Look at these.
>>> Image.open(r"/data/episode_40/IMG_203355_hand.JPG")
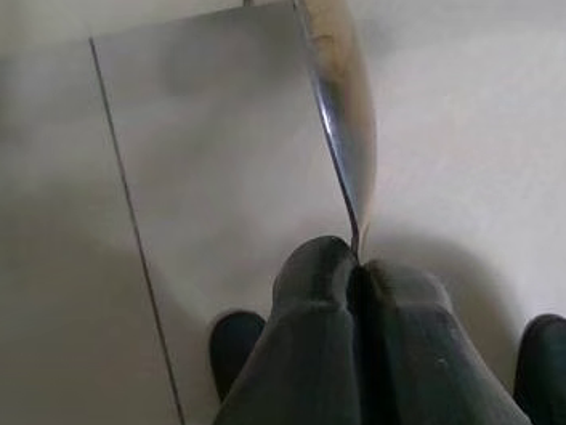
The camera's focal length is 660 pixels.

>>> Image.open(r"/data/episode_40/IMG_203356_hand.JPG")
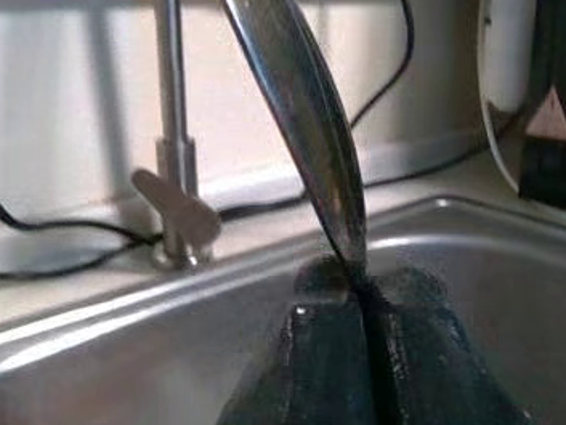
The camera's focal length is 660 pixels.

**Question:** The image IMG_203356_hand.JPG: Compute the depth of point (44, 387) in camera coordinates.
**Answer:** 14.9 in, roughly.

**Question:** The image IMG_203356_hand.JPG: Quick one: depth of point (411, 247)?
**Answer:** The camera is 21.1 in from point (411, 247).

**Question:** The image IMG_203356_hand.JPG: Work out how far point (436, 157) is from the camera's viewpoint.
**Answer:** Somewhere near 27.5 in.

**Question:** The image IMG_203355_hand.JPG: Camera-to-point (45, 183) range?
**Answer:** The depth is 25.6 in.

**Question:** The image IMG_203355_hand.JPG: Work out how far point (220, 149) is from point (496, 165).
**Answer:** Somewhere around 11.5 in.

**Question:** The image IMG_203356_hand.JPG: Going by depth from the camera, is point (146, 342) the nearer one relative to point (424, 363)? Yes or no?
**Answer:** No.

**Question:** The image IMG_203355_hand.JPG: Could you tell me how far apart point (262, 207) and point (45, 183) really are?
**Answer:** The distance is about 8.5 in.

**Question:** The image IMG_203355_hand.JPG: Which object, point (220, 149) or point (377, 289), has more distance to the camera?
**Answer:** Point (220, 149), by depth.

